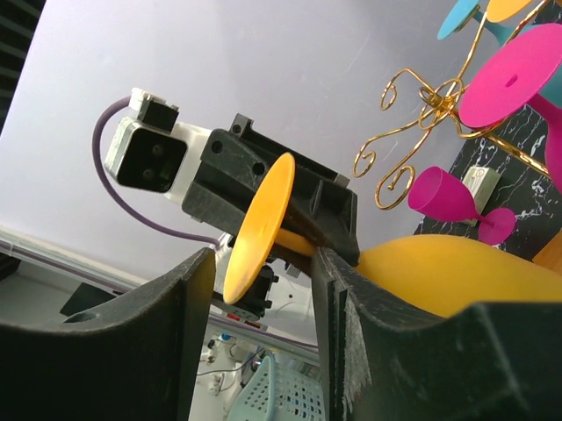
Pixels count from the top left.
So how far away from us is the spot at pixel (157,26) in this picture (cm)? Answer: 70.9 cm
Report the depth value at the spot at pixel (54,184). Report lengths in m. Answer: 0.760 m
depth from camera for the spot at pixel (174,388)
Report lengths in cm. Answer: 8.6 cm
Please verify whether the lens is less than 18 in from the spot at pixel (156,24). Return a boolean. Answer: false
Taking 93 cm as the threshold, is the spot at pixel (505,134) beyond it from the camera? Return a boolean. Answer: false
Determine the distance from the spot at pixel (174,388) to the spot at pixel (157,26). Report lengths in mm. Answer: 793 mm
